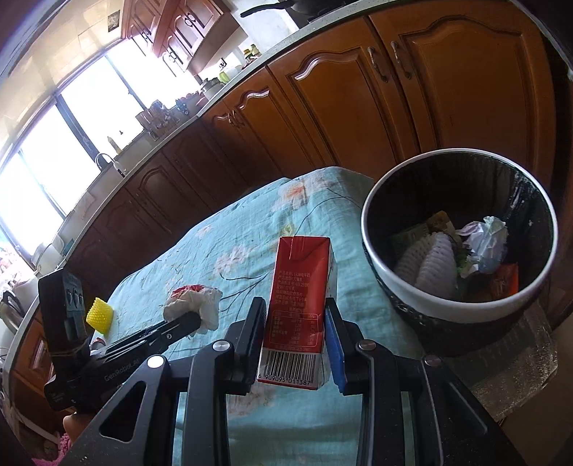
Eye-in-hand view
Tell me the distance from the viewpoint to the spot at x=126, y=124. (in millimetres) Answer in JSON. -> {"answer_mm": 1491}
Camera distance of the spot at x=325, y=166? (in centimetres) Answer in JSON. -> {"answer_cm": 94.1}
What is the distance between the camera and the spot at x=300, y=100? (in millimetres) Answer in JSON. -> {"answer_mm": 723}
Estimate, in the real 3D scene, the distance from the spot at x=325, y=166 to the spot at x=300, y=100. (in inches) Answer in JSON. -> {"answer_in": 12.5}
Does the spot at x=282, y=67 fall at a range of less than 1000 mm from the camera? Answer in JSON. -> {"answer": true}
